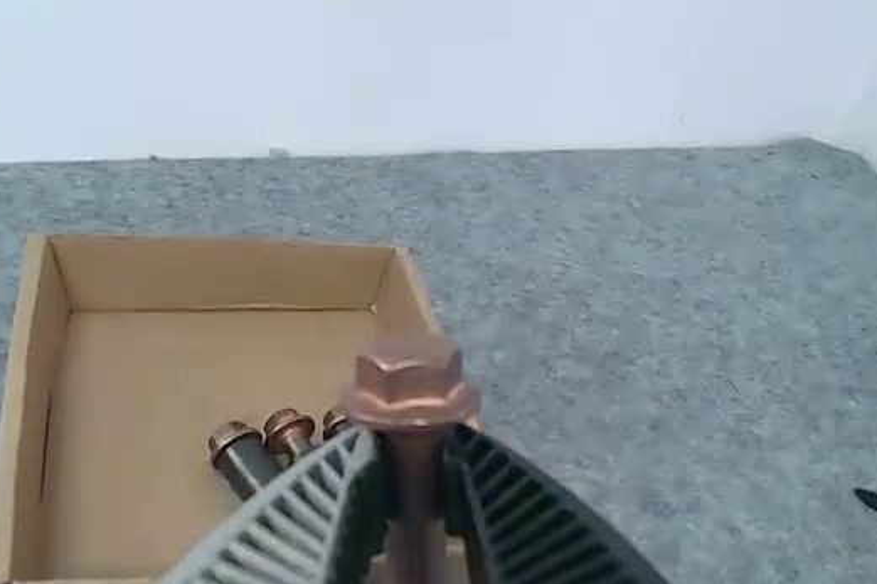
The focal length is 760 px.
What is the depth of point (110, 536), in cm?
25.3
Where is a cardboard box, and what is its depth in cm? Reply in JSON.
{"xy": [150, 340], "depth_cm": 32.0}
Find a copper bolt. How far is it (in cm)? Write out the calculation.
Pixel: (288, 430)
Opposite edges: (279, 454), (300, 412)
Size in the image = sqrt((300 - 279)^2 + (454 - 412)^2) = 47 px
True size: about 1.7 cm
Depth = focal length * true size / size in the image = 760 * 1.7 / 47 = 27.5 cm
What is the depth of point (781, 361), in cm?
43.1
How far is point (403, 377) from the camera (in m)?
0.105
